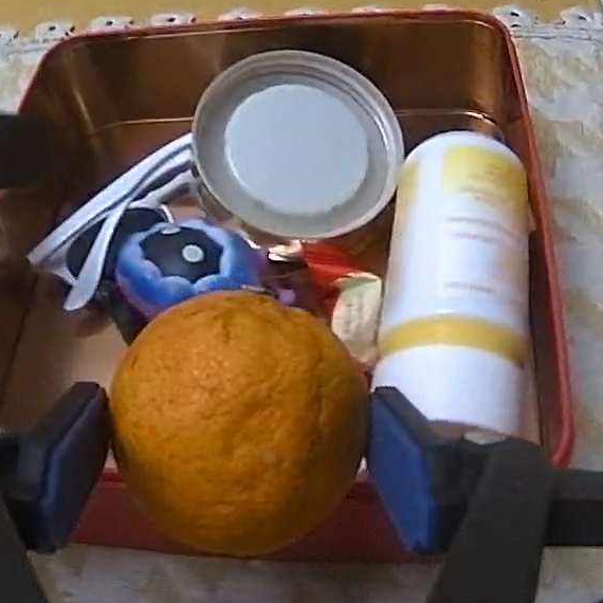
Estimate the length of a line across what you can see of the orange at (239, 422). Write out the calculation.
True size ~ 4.7 cm
Edges: (239, 290), (239, 556)
Size in pixels = 556 - 290 = 266 px
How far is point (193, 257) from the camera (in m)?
0.24
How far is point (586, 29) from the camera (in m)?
0.35
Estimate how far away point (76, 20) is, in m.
0.43
